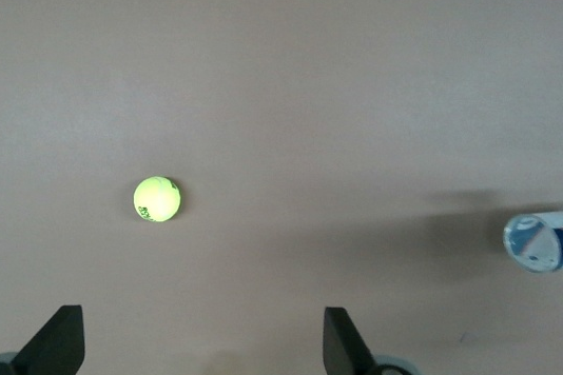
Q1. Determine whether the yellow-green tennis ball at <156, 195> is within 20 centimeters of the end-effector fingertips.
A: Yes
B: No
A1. B

